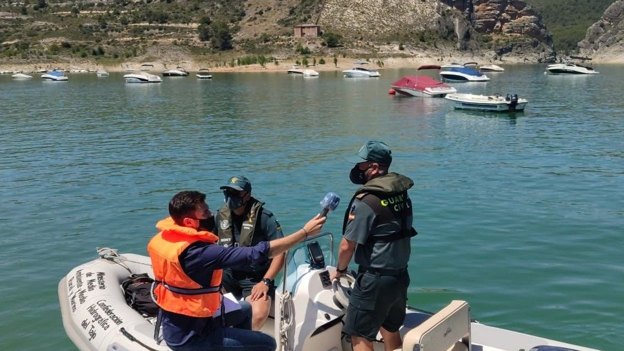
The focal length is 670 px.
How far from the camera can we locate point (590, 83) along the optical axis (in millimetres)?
64275

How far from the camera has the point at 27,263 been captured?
11772 mm

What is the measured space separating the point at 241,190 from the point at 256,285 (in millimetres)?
985

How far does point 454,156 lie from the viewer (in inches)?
878

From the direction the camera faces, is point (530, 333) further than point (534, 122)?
No

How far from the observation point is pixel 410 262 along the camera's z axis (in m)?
11.1

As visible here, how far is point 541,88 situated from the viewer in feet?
193

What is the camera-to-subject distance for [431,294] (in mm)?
9834

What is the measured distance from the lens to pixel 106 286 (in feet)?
26.4

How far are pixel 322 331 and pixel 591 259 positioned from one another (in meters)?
6.76

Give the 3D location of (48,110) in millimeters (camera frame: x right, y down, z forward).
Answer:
(-16125, -3998, 41461)

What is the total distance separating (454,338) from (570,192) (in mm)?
11804

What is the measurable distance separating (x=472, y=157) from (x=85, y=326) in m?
16.6

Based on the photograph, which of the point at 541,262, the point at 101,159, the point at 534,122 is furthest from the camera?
the point at 534,122

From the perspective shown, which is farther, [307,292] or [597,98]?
[597,98]

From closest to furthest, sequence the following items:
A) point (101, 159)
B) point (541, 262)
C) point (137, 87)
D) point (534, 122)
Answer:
1. point (541, 262)
2. point (101, 159)
3. point (534, 122)
4. point (137, 87)

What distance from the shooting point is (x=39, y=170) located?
20.6 metres

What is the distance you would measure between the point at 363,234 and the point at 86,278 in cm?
440

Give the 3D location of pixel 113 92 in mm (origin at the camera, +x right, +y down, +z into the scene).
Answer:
(-17159, -7232, 58594)

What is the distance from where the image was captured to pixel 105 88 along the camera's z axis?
209 ft

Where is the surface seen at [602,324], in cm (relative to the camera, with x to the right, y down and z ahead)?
(373, 191, 850)

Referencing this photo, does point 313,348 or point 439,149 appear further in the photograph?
point 439,149

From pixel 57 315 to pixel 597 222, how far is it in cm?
1005
